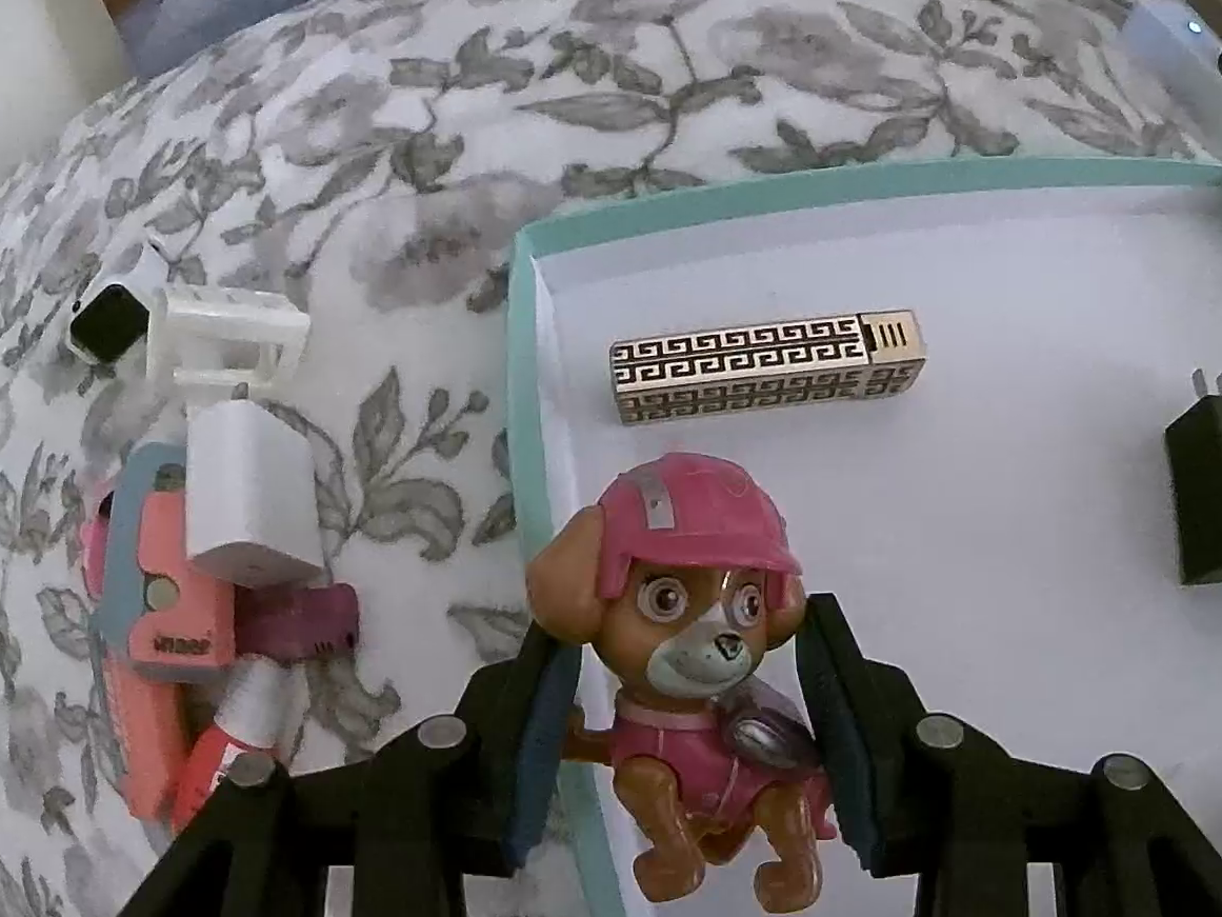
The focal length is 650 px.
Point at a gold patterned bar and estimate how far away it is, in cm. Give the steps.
Pixel: (767, 367)
Endpoints: (611, 382), (924, 349)
Span in the image = √((924 - 611)² + (382 - 349)²) = 315 px
Physical span ≈ 7.9 cm
Distance from the camera = focal length × physical span / span in the image = 650 × 7.9 / 315 = 16.3 cm
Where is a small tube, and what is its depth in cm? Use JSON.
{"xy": [248, 713], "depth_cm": 13.5}
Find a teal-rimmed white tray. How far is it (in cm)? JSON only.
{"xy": [517, 396], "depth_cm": 15.1}
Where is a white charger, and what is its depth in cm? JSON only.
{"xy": [248, 490], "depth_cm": 13.6}
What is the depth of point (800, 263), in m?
0.188
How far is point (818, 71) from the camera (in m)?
0.227
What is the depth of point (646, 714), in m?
0.095
